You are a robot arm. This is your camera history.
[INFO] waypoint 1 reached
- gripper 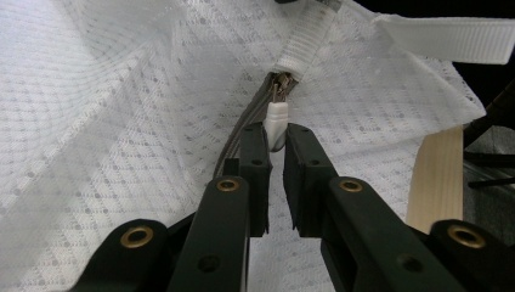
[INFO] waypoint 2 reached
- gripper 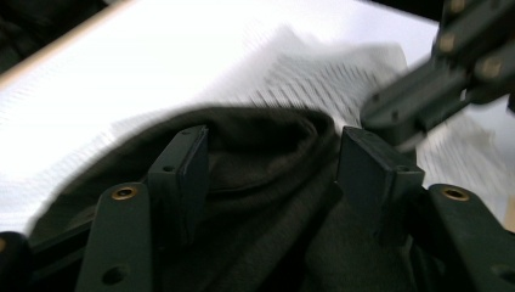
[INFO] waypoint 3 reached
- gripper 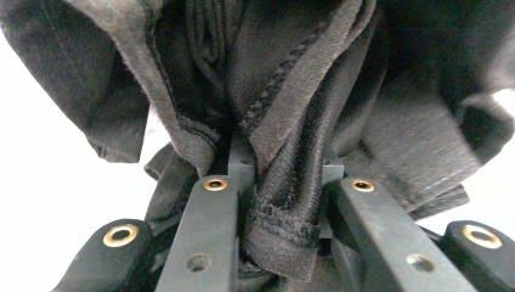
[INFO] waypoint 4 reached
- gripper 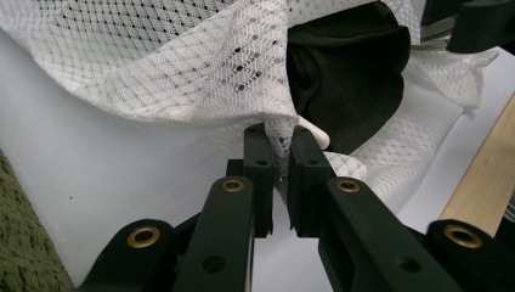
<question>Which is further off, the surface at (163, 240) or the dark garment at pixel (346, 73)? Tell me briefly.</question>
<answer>I'd go with the dark garment at pixel (346, 73).</answer>
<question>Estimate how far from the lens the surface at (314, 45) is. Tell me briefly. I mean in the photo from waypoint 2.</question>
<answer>Approximately 33.8 cm.</answer>
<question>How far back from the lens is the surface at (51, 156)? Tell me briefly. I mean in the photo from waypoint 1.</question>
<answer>About 12.8 cm.</answer>
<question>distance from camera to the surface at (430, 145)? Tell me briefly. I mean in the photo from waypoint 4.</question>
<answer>The surface at (430, 145) sits about 23.4 cm away.</answer>
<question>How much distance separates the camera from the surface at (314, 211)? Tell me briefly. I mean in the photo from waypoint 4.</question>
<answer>About 8.3 cm.</answer>
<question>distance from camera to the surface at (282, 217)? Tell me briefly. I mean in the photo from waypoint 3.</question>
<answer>I'd say 7.5 cm.</answer>
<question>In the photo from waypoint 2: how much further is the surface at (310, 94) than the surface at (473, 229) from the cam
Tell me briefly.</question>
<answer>Around 23.8 cm deeper.</answer>
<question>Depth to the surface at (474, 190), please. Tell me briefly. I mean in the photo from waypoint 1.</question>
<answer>92.0 cm, roughly.</answer>
